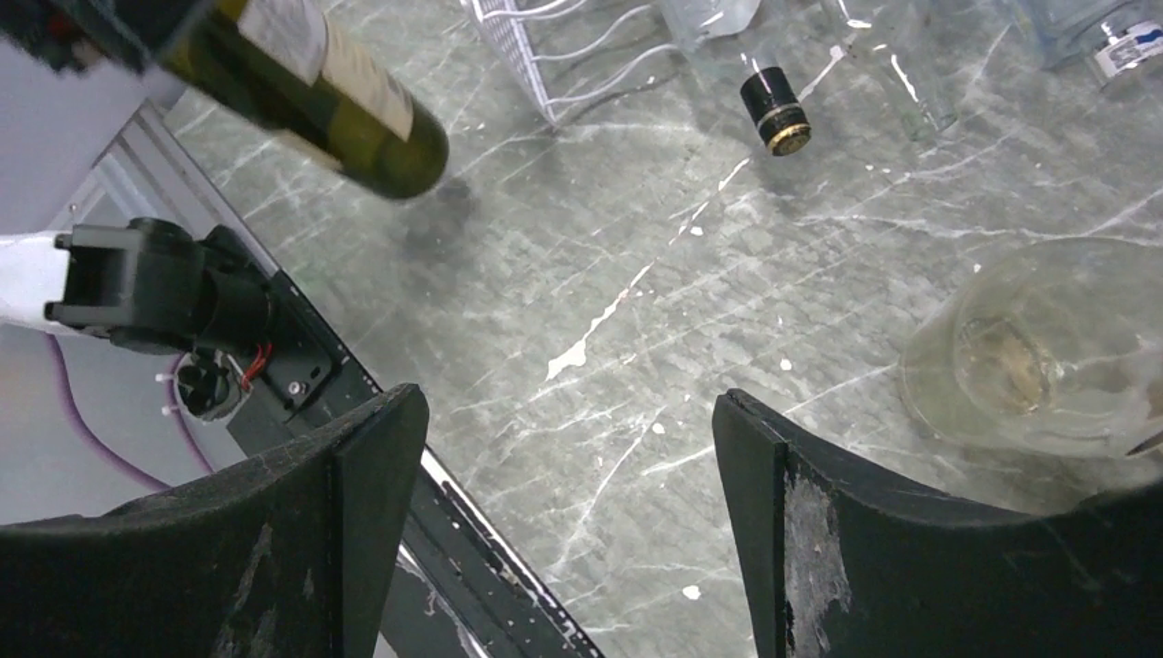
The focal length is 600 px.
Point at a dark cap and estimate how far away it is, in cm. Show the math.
Pixel: (768, 96)
Opposite edges: (756, 73), (796, 151)
Size in pixels = √((796 - 756)² + (151 - 73)²) = 88 px
Physical size ≈ 5.5 cm
Distance from the camera = focal length · physical size / size in pixels = 600 · 5.5 / 88 = 37.5 cm
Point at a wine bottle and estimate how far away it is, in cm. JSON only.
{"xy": [268, 55], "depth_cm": 26.6}
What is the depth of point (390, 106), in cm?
34.3
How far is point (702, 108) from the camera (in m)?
0.442
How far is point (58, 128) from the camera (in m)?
0.578
